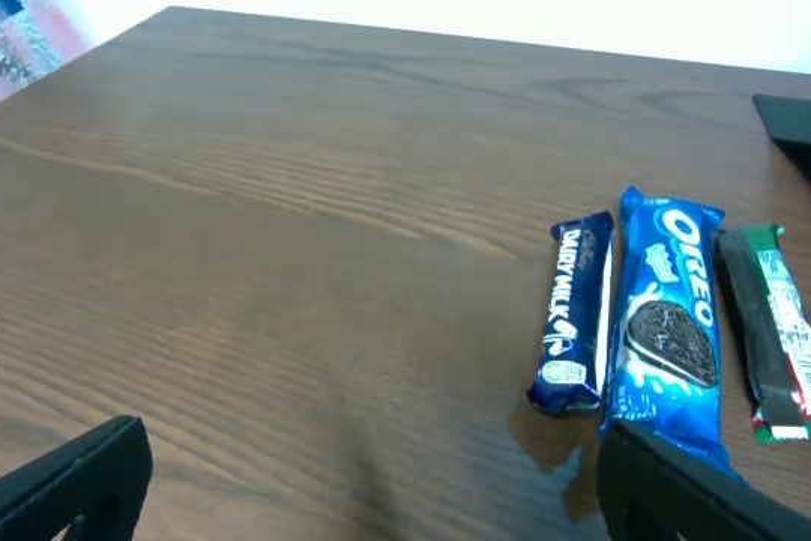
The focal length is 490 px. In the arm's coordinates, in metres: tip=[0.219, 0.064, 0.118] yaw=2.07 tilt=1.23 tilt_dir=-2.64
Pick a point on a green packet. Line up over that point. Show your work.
Green packet: pixel (796, 385)
Where the gripper would land: below the image
Gap right in the image ~ 0.193 m
Gap up in the image ~ 0.075 m
Image right, in the arm's axes = (cos(yaw), sin(yaw)) = (cos(2.07), sin(2.07)) = (-0.479, 0.878)
Image up, in the arm's axes = (-sin(yaw), cos(yaw)) = (-0.878, -0.479)
Move = gap right * image right + gap up * image up = 0.193 * (-0.479, 0.878) + 0.075 * (-0.878, -0.479) = (-0.158, 0.134) m
Target = tip + move = (0.219, 0.064) + (-0.158, 0.134) = (0.061, 0.198) m
Length of the move = sqrt((-0.158)**2 + 0.134**2) = 0.207 m
Already lined up (within 0.02 m)? 0.207 >= 0.02, so no
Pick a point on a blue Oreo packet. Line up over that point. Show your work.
Blue Oreo packet: pixel (663, 388)
Where the gripper would land: below the image
Gap right in the image ~ 0.121 m
Gap up in the image ~ 0.064 m
Image right, in the arm's axes = (cos(yaw), sin(yaw)) = (cos(2.07), sin(2.07)) = (-0.479, 0.878)
Image up, in the arm's axes = (-sin(yaw), cos(yaw)) = (-0.878, -0.479)
Move = gap right * image right + gap up * image up = 0.121 * (-0.479, 0.878) + 0.064 * (-0.878, -0.479) = (-0.114, 0.076) m
Target = tip + move = (0.219, 0.064) + (-0.114, 0.076) = (0.105, 0.140) m
Length of the move = sqrt((-0.114)**2 + 0.076**2) = 0.137 m
Already lined up (within 0.02 m)? 0.137 >= 0.02, so no
